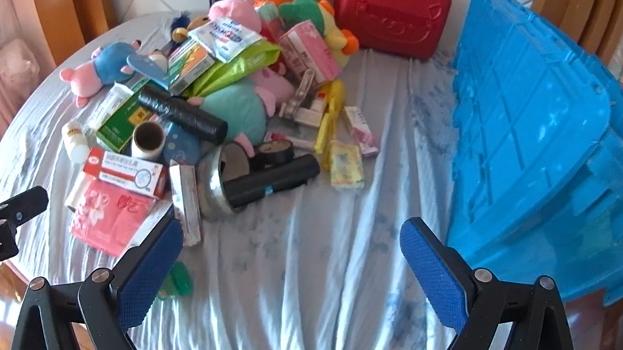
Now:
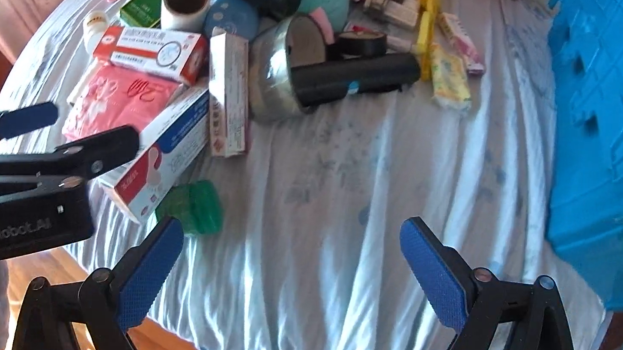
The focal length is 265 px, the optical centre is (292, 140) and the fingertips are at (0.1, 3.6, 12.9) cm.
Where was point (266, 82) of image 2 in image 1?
[209, 194]
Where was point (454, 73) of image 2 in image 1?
[350, 161]
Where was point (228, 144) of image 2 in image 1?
[190, 237]
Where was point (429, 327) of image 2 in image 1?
[343, 340]
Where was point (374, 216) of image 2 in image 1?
[288, 274]
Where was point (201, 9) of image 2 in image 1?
[160, 145]
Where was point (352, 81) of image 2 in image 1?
[267, 186]
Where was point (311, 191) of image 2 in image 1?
[247, 263]
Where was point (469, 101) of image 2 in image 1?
[361, 182]
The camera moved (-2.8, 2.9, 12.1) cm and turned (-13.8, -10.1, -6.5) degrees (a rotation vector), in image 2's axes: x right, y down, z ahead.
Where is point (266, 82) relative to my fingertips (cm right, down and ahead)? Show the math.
Match in image 1: (209, 194)
Lens distortion: too large to triangulate
Estimated depth ≈ 21.5 cm
Right of the camera = (x - centre x) × depth / focal length = (266 - 292) × 21.5 / 265 = -2.1 cm
Down from the camera = (y - centre y) × depth / focal length = (82 - 140) × 21.5 / 265 = -4.7 cm
From the fingertips = (right, down, depth) - fingertips = (-2.1, -4.7, 21.5) - (0.1, 3.6, 12.9) = (-2.2, -8.3, 8.6) cm
Would the fingertips close on that exact spot? no
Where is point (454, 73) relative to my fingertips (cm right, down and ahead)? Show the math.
Match in image 1: (350, 161)
Lens distortion: too large to triangulate
Estimated depth ≈ 25.4 cm
Right of the camera ≈ 18.5 cm
Down from the camera ≈ -7.6 cm
From the fingertips = (right, down, depth) - fingertips = (18.5, -7.6, 25.4) - (0.1, 3.6, 12.9) = (18.4, -11.2, 12.5) cm
Would the fingertips close on that exact spot? no
